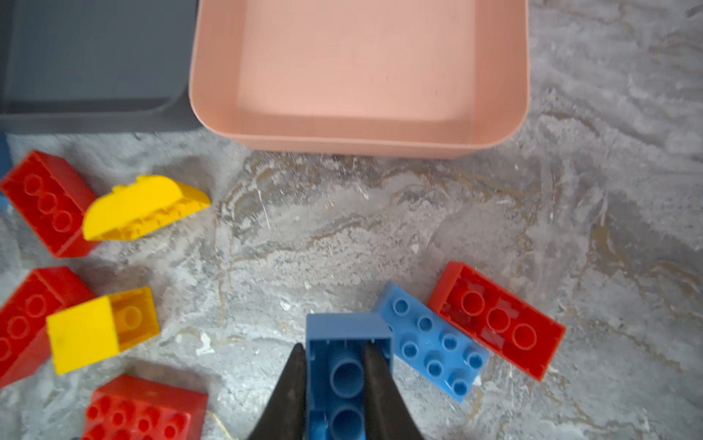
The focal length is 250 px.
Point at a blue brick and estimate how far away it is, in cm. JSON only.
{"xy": [435, 349], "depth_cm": 14.1}
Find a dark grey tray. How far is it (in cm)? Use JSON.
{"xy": [96, 58], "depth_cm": 18.8}
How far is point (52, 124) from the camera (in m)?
0.16
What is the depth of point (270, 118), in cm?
17.7
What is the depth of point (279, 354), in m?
0.16
